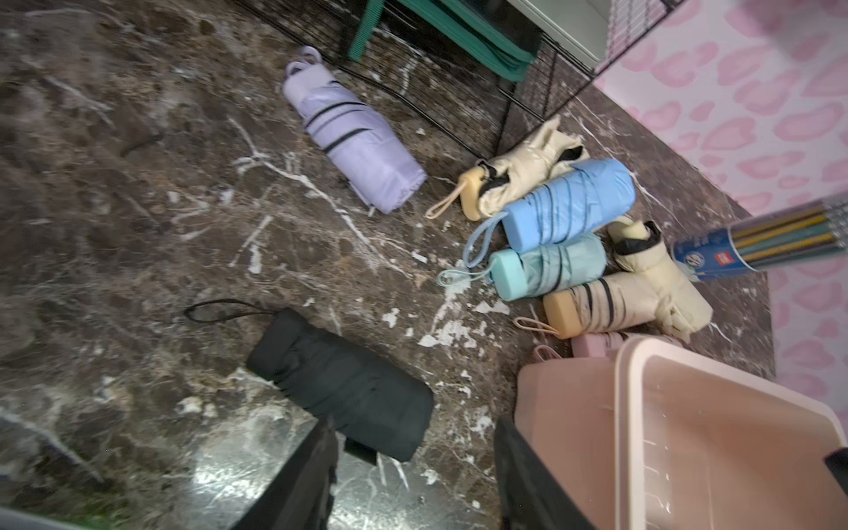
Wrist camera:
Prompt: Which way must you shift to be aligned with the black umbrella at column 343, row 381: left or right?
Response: left

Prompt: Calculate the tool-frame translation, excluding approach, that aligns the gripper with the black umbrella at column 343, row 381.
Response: left: 2.3 in, then down: 4.0 in

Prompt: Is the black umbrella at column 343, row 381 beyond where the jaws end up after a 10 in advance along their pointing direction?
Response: no

